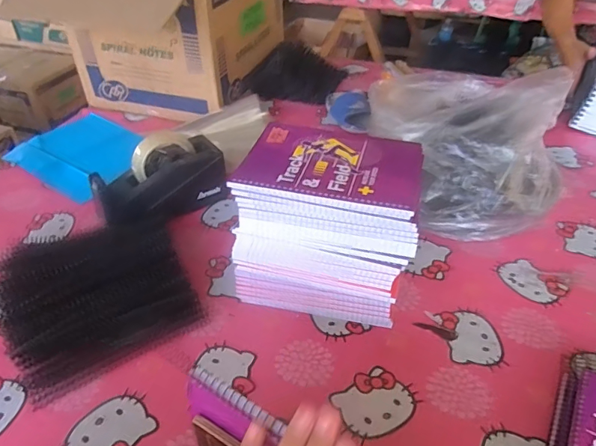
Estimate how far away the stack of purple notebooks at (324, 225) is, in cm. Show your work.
Endpoints: (324, 129), (324, 316)
Real size ≈ 23.7 cm
Size in the image = 316 − 129 = 187 px
Focal length ≈ 460 px
Distance from the camera = focal length × real size ÷ size in the image = 460 × 23.7 ÷ 187 = 58.3 cm
